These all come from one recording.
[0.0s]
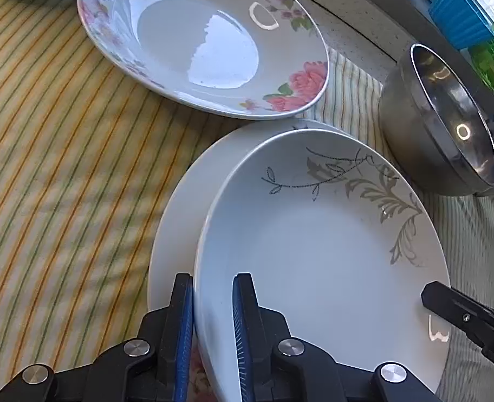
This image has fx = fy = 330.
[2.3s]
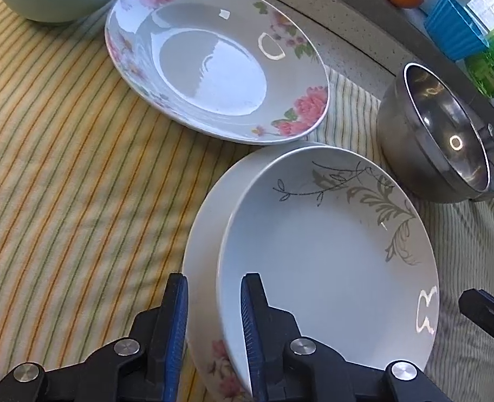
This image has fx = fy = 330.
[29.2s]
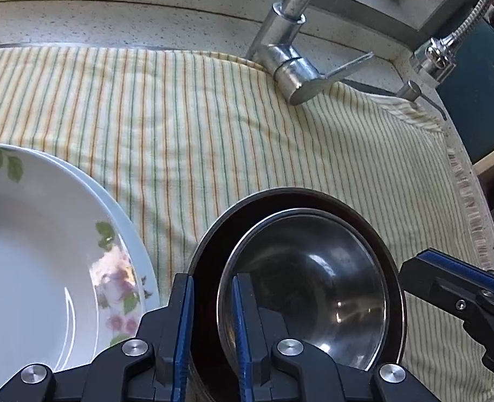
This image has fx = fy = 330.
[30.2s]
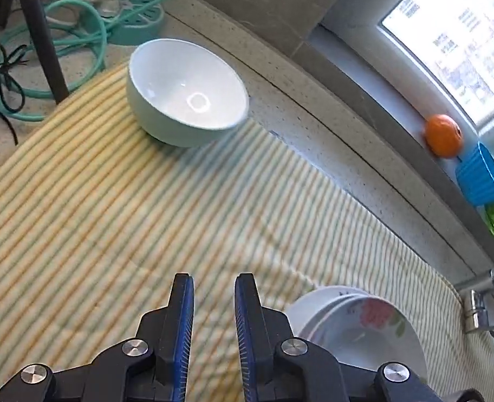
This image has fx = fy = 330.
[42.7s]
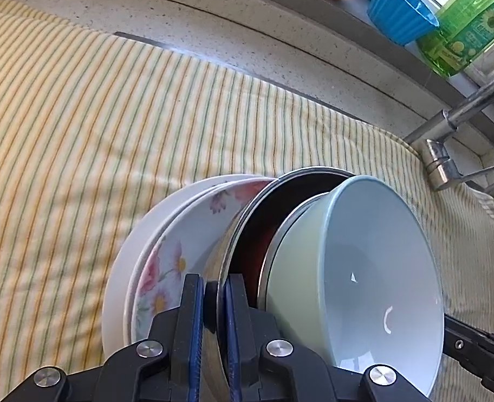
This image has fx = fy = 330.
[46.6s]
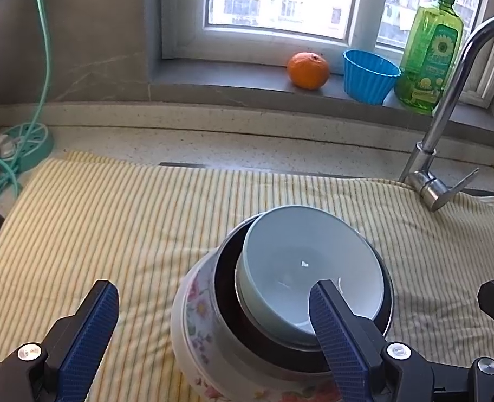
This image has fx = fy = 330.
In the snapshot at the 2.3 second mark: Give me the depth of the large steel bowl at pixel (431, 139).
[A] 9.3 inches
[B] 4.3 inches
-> [A]
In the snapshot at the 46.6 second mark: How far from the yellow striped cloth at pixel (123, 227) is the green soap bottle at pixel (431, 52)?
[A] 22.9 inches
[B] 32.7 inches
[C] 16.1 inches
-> [A]
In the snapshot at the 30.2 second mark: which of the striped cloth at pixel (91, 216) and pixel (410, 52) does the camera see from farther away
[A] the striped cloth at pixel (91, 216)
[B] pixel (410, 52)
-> [B]
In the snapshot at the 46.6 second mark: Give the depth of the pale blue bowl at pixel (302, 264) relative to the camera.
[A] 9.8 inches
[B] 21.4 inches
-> [A]
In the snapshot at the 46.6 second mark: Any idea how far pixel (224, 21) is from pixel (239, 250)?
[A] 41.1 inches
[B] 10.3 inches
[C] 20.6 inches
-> [C]
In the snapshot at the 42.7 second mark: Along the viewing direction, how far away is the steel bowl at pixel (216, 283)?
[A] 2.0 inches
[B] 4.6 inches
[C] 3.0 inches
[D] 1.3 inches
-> [B]
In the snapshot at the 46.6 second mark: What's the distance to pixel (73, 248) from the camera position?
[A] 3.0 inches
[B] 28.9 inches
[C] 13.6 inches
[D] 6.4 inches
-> [C]
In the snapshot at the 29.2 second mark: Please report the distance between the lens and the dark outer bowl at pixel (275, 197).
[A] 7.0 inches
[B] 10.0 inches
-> [A]
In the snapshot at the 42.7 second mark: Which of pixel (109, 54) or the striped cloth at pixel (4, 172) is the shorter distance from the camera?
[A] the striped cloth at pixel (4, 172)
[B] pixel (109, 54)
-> [A]
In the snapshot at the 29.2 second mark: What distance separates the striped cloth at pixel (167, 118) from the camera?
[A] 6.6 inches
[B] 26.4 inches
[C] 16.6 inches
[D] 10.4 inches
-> [D]
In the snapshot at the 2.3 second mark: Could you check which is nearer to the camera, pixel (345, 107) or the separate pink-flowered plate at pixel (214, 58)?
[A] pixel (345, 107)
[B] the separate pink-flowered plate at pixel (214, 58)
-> [B]
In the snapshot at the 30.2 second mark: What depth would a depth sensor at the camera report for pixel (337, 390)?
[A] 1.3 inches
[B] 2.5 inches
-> [B]
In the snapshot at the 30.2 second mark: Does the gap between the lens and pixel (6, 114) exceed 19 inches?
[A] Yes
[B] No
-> [B]
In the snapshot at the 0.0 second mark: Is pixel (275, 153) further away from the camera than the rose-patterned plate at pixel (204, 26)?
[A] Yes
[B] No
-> [B]
